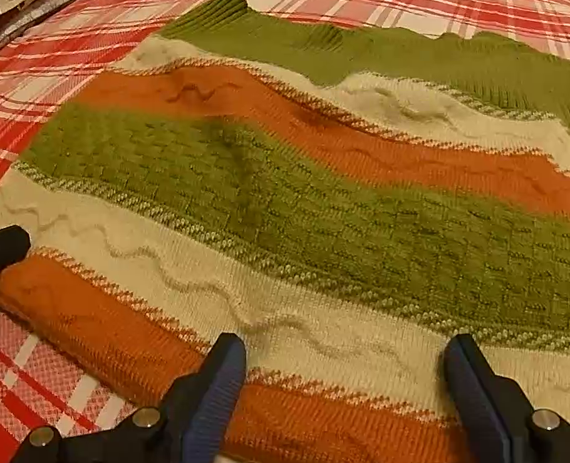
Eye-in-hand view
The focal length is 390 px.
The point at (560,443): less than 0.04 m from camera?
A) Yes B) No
B
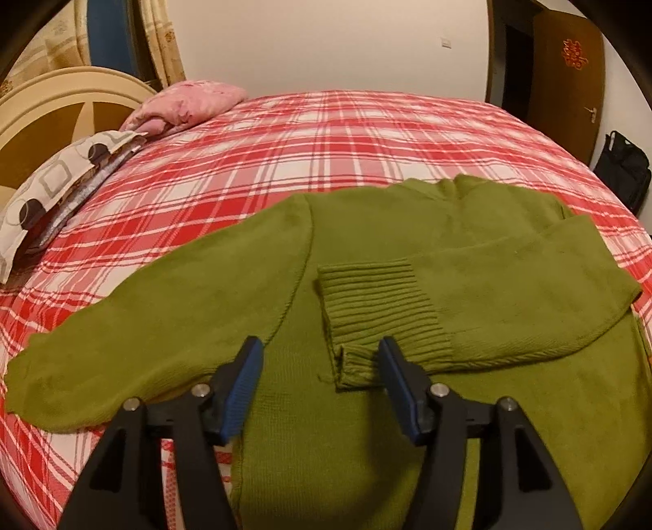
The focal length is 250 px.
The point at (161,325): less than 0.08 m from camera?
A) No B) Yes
A
